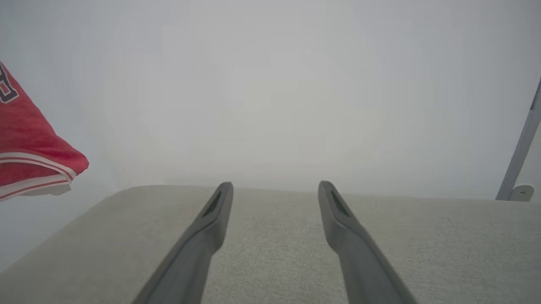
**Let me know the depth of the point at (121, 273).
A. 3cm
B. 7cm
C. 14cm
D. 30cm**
D.

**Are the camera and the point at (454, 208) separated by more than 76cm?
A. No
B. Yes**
A.

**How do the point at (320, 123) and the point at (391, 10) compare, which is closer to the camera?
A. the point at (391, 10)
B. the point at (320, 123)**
A.

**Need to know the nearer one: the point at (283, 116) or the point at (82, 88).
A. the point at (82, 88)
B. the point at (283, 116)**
B.

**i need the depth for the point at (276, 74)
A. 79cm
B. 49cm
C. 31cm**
B.

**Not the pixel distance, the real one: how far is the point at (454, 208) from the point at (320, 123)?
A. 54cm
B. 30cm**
B.

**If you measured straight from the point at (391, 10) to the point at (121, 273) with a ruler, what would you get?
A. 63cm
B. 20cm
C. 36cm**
A.

